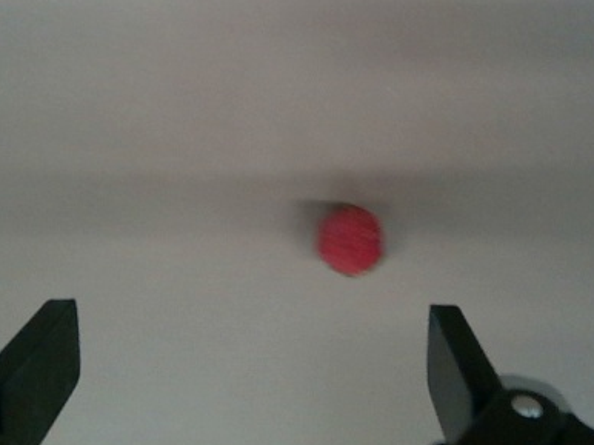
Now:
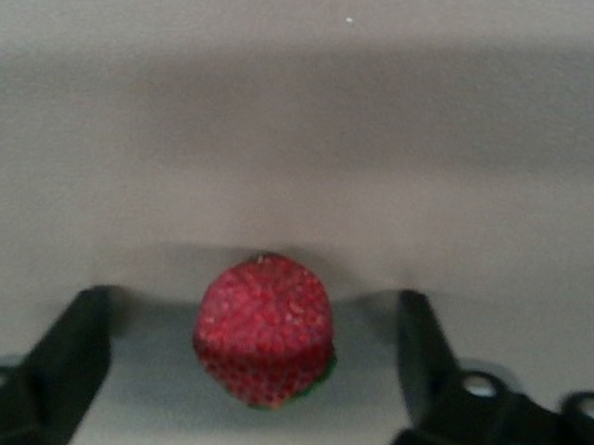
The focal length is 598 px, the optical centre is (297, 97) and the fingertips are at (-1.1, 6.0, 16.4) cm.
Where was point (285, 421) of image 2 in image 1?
[360, 285]
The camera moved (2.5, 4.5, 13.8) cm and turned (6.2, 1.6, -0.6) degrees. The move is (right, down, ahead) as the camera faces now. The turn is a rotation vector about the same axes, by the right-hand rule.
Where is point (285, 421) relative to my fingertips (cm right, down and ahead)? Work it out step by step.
Same point in image 1: (360, 285)
Lens distortion: small
With the camera's turn undone = (360, 285) rotated by (-6.2, -1.6, 0.6) degrees = (343, 359)
Parallax in y = 359 - 421 = -62 px
Pixels from centre = 359 - 97 = 262 px
Depth = (focal length * move down - pixels from centre * move ahead) / parallax = (598 * 4.5 - 262 * 13.8) / (-62) = (2691 - 3615.6) / (-62) = -924.6 / (-62) = 14.9 cm
Right of the camera = (x - centre x) * depth / focal length = (285 - 297) * 14.9 / 598 = -0.3 cm
Down from the camera = (y - centre y) * depth / focal length = (421 - 97) * 14.9 / 598 = 8.1 cm
From the fingertips = (right, down, depth) - fingertips = (-0.3, 8.1, 14.9) - (-1.1, 6.0, 16.4) = (0.8, 2.1, -1.5) cm
Would closing now pinch that exact spot? no
